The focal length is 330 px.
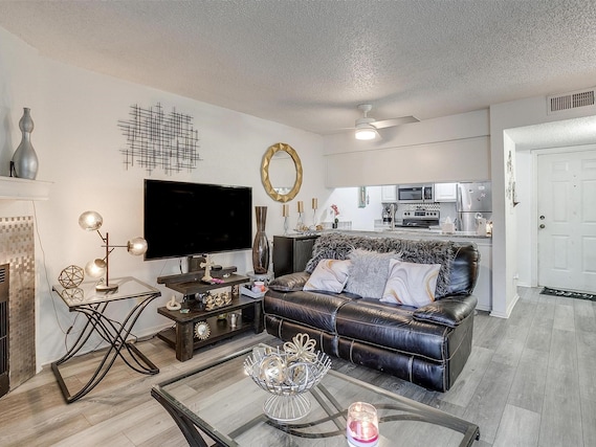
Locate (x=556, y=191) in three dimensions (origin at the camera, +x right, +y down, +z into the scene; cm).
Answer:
(393, -49, 499)

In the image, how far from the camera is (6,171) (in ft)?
7.42

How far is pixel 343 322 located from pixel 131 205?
2247 millimetres

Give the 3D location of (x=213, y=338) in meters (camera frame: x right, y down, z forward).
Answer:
(-0.77, 1.05, 2.97)

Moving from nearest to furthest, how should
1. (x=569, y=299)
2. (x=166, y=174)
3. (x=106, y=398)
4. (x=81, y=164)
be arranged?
(x=106, y=398)
(x=81, y=164)
(x=166, y=174)
(x=569, y=299)

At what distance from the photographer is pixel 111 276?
2.98 metres

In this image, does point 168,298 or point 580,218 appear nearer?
point 168,298

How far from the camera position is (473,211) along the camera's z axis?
502 centimetres

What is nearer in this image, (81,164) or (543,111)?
(81,164)

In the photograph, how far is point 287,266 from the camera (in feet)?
14.1

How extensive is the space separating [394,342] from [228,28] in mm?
2403

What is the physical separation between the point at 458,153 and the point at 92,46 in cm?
406

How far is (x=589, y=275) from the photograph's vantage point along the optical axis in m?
4.76

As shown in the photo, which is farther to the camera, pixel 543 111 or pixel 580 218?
pixel 580 218

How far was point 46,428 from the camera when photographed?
1857mm

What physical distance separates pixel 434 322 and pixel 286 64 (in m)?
2.27

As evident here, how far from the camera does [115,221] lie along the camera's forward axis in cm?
302

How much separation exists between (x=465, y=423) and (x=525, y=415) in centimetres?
100

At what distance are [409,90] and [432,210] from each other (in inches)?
130

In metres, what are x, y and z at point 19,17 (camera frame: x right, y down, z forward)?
(-1.76, -1.30, 2.04)

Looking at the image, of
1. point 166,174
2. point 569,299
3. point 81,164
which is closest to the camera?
point 81,164

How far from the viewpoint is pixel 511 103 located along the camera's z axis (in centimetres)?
366

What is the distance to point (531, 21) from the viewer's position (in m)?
2.10
